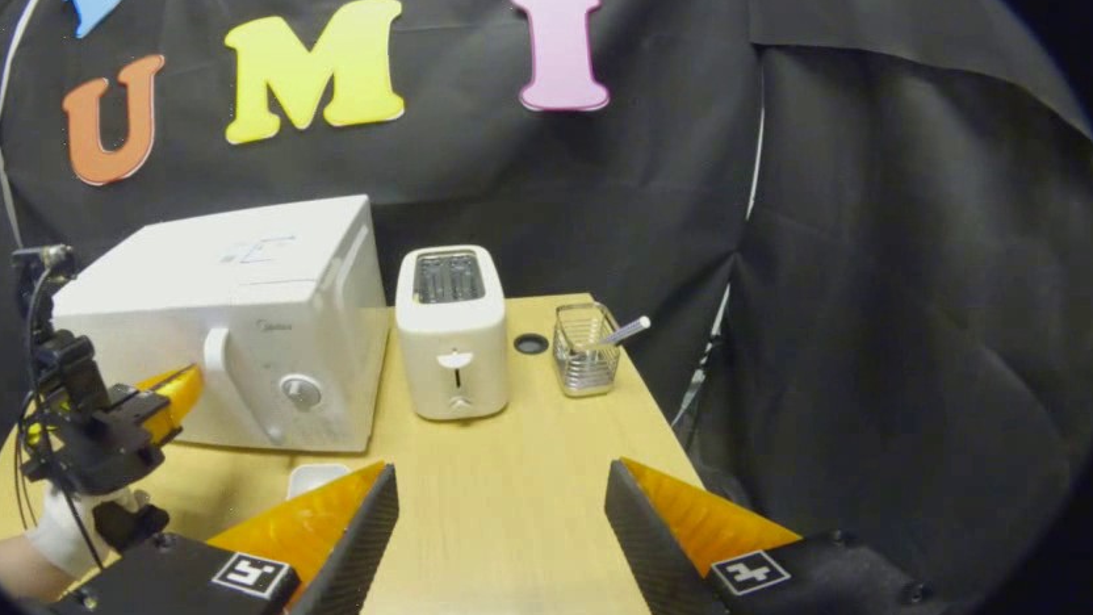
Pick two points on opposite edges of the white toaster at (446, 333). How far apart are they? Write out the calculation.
True size ≈ 11.7 cm
Opposite edges: (399, 338), (506, 328)
Size in pixels = √((506 − 399)² + (338 − 328)²) = 107 px
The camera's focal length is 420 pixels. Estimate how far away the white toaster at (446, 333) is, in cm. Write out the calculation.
Distance = focal length × true size / size in pixels = 420 × 11.7 / 107 = 45.9 cm
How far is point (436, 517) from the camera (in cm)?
38.3
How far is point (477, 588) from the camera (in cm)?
30.5
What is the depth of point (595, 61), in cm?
66.2
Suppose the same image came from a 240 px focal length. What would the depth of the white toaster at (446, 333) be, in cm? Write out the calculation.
Distance = focal length × true size / size in pixels = 240 × 11.7 / 107 = 26.2 cm
